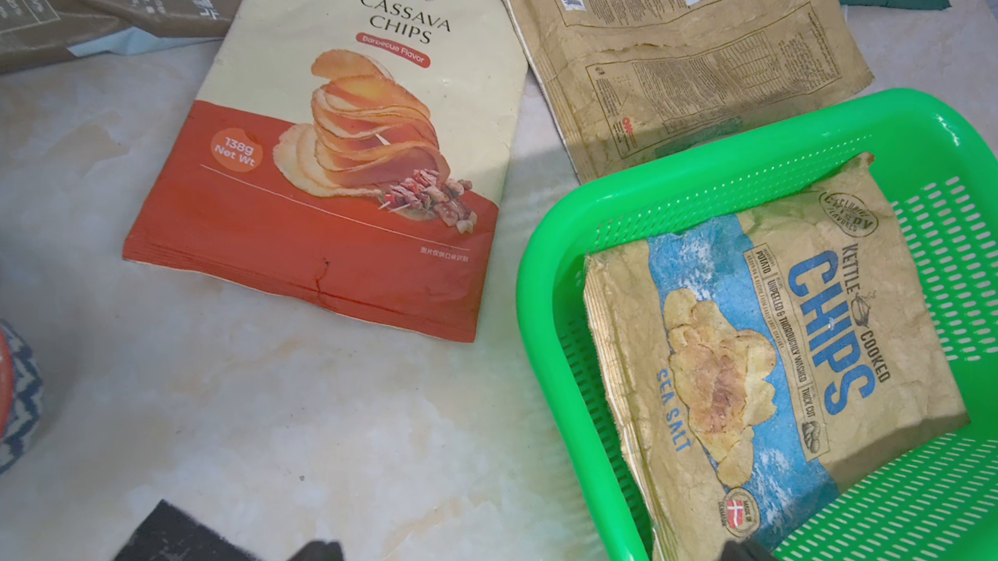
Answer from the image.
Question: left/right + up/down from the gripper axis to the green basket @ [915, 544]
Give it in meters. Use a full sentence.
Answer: Aligning the claw with the green basket @ [915, 544] in gripper coordinates takes 0.231 metres to the right and 0.126 metres down.

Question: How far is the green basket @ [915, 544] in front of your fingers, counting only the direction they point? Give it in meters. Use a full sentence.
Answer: Counting only the direction the gripper points, the green basket @ [915, 544] is ahead of the jaw tips by 0.092 metres.

